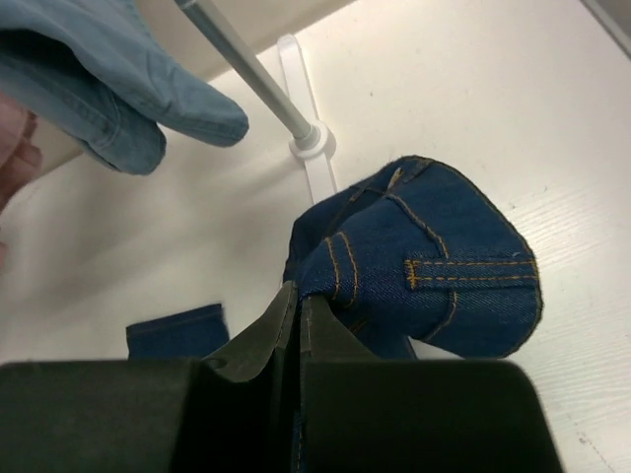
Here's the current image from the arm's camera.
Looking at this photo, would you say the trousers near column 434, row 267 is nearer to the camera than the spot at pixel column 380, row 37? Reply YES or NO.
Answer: YES
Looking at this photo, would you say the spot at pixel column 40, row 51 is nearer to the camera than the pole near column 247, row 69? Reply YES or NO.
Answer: YES
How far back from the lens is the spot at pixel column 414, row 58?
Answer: Around 50.8 centimetres
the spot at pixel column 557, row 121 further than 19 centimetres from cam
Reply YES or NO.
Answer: YES
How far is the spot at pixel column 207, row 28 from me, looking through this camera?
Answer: Around 31.2 centimetres
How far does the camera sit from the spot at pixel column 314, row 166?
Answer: Around 49.2 centimetres
